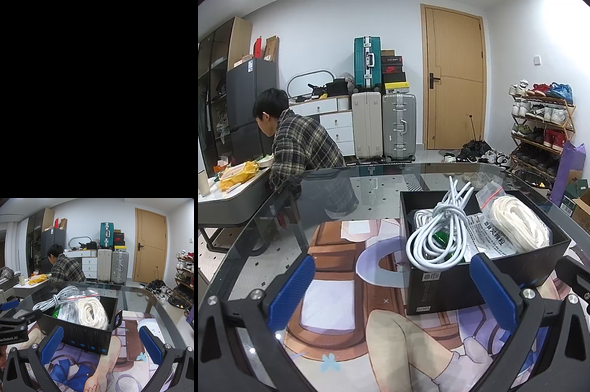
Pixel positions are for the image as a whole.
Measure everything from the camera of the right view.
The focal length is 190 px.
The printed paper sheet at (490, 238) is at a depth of 171 millimeters.
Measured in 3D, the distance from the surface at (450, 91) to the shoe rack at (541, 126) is 1306 millimeters.
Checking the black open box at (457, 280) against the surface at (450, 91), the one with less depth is the black open box at (457, 280).
